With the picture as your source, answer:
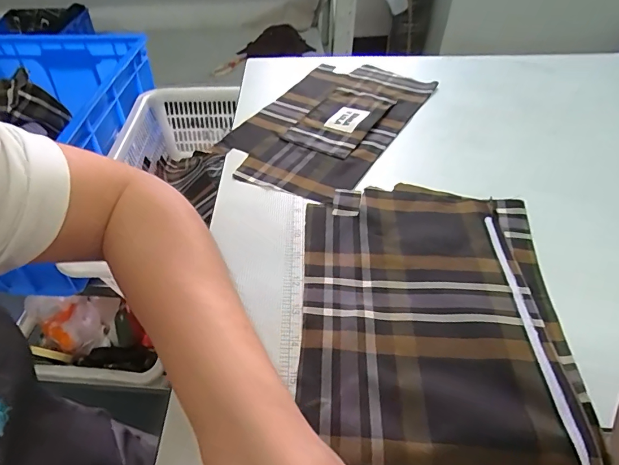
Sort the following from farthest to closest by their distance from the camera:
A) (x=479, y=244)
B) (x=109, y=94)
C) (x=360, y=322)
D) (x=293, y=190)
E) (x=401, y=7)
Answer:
(x=401, y=7) > (x=109, y=94) > (x=293, y=190) > (x=479, y=244) > (x=360, y=322)

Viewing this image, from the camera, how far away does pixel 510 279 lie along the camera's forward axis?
0.311 meters

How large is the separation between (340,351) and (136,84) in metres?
0.738

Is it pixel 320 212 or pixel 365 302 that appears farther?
pixel 320 212

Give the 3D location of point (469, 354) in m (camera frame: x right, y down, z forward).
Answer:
(0.100, 0.077, 0.268)

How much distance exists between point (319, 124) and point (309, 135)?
25mm

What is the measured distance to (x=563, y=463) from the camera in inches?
8.72

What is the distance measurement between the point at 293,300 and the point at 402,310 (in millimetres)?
77

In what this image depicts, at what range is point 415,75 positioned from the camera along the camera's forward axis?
1.859 feet

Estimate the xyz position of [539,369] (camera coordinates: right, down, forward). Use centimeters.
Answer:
(13.7, 8.2, 25.8)

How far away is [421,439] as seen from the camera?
228 millimetres

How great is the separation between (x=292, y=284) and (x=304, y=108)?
0.262m

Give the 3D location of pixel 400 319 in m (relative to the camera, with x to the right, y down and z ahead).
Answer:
(0.062, 0.059, 0.288)

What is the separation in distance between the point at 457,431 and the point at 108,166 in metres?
0.267

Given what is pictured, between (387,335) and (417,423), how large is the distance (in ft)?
0.196

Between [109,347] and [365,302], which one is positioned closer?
[365,302]

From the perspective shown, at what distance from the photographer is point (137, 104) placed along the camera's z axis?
77.6 centimetres

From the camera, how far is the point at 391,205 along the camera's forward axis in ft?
1.220

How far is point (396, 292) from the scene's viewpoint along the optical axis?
30.4 centimetres

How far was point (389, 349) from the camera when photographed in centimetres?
27.2

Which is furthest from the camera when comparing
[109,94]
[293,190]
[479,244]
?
[109,94]

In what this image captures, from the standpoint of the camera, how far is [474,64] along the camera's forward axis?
0.589 metres
